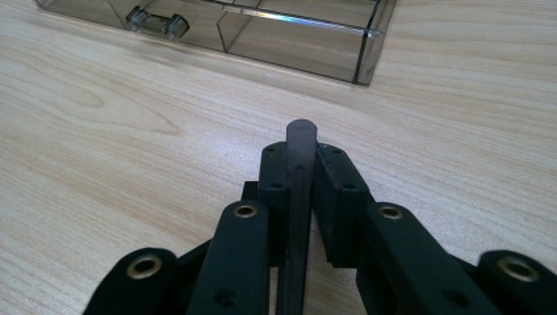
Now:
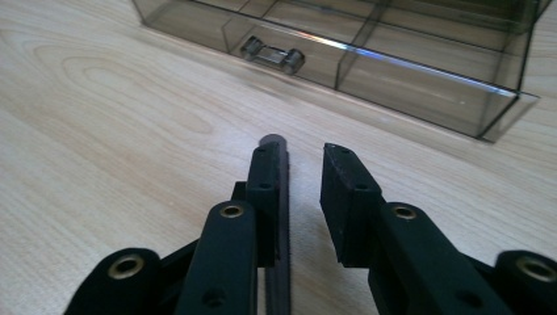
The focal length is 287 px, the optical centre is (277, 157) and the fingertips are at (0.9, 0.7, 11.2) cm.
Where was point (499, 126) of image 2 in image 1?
[364, 67]
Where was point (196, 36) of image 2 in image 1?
[93, 14]
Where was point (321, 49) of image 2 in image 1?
[204, 12]
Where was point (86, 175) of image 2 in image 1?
out of view
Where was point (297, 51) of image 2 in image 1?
[179, 16]
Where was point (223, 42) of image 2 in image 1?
[117, 17]
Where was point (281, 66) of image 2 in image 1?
[166, 33]
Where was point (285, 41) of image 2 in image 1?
[170, 7]
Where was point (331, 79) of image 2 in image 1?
[219, 42]
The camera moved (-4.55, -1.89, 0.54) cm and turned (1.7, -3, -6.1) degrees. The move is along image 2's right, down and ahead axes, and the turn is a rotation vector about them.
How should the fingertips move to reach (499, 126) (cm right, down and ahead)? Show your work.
In image 1: (364, 67)
Lens distortion: small
With the camera's turn undone = (364, 67) rotated by (-1.7, 3, 6.1) degrees = (389, 85)
Shift in x = 389 - 499 = -110 px
Pixels from centre = 389 - 277 = 112 px
Depth = (focal length · move right - pixels from centre · move ahead) / shift = (287 · (-4.55) - 112 · 0.54) / (-110) = (-1305.85 - 60.48) / (-110) = -1366.33 / (-110) = 12.4 cm
Right of the camera = (x - centre x) · depth / focal length = (499 - 277) · 12.4 / 287 = 9.6 cm
Down from the camera = (y - centre y) · depth / focal length = (126 - 157) · 12.4 / 287 = -1.3 cm
From the fingertips = (right, down, depth) - fingertips = (9.6, -1.3, 12.4) - (0.9, 0.7, 11.2) = (8.7, -2.0, 1.2) cm
If I closed now, would that point be between the fingertips? no
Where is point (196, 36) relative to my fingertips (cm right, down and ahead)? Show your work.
In image 1: (93, 14)
Lens distortion: small
With the camera's turn undone = (93, 14) rotated by (-1.7, 3, 6.1) degrees = (131, 11)
Shift in x = 131 - 196 = -65 px
Pixels from centre = 131 - 277 = -146 px
Depth = (focal length · move right - pixels from centre · move ahead) / shift = (287 · (-4.55) - (-146) · 0.54) / (-65) = (-1305.85 - (-78.84)) / (-65) = -1227.01 / (-65) = 18.9 cm
Right of the camera = (x - centre x) · depth / focal length = (196 - 277) · 18.9 / 287 = -5.3 cm
Down from the camera = (y - centre y) · depth / focal length = (36 - 157) · 18.9 / 287 = -8.0 cm
From the fingertips = (right, down, depth) - fingertips = (-5.3, -8.0, 18.9) - (0.9, 0.7, 11.2) = (-6.2, -8.7, 7.7) cm
If I closed now, would that point be between the fingertips? no
